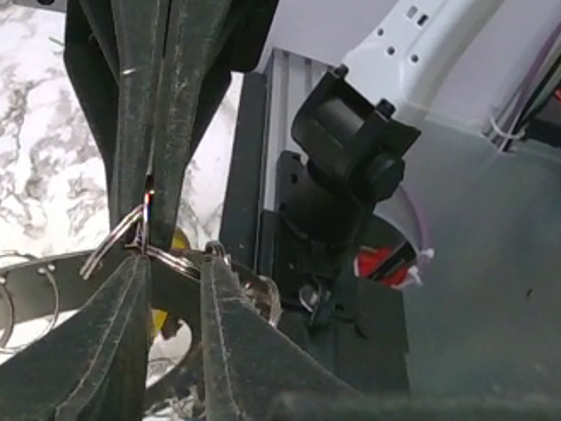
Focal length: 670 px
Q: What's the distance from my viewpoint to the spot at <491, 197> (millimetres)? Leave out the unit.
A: 758
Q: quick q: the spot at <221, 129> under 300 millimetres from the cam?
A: no
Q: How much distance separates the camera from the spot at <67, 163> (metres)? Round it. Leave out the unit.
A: 0.56
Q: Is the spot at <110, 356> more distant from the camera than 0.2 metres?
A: no
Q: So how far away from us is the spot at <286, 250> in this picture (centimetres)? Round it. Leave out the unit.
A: 56
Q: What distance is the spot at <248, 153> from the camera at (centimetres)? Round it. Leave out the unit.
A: 66
